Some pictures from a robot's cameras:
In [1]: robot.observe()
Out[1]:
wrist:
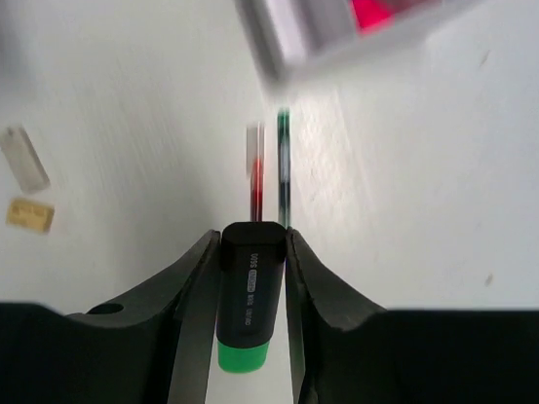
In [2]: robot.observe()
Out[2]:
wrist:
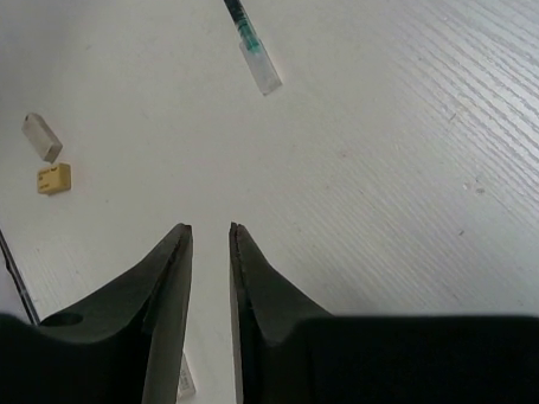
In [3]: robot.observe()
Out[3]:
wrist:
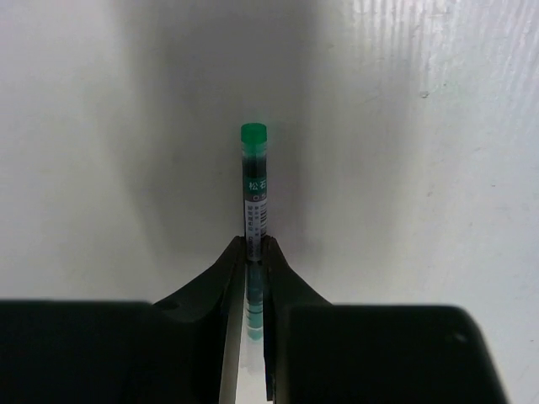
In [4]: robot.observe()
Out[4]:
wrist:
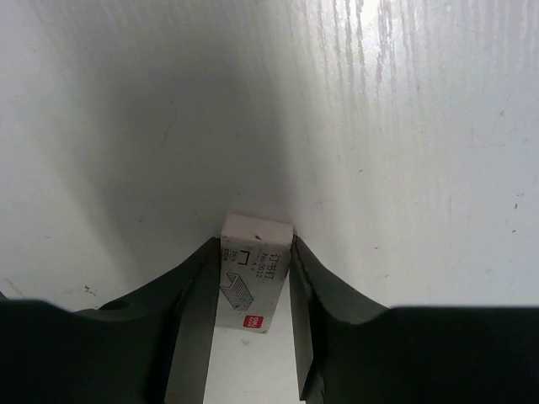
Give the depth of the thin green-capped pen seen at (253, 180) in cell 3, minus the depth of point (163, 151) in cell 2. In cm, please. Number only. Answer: -22.2
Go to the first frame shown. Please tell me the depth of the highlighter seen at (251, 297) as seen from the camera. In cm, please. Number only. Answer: 14.3
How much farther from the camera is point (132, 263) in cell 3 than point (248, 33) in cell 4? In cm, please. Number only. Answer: 7.0
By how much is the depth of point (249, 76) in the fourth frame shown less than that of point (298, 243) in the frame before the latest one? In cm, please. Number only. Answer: 4.4
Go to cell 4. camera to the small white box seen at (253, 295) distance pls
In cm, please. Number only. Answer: 14.7
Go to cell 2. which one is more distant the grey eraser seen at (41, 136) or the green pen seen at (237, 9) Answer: grey eraser
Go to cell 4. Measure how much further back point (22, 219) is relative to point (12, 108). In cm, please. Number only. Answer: 2.4
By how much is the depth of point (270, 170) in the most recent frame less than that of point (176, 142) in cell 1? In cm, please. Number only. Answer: 20.7
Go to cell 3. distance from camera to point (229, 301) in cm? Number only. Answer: 7.9
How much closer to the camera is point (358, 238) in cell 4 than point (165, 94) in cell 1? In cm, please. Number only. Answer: 18.5
